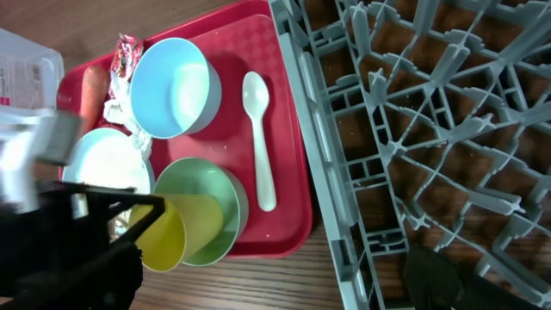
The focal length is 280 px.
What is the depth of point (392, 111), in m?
0.268
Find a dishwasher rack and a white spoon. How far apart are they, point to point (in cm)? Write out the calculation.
Dishwasher rack: at (413, 129), depth ≈ 26.0 cm
White spoon: at (259, 146), depth ≈ 31.5 cm
Offset across the image ≈ 14.7 cm
Depth offset = 31.5 − 26.0 = 5.5 cm
Straight-line distance = √(offset across the image² + depth offset²) = √(14.7² + 5.5²) = 15.7 cm
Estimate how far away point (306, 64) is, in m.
0.245
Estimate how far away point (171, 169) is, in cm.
31.8
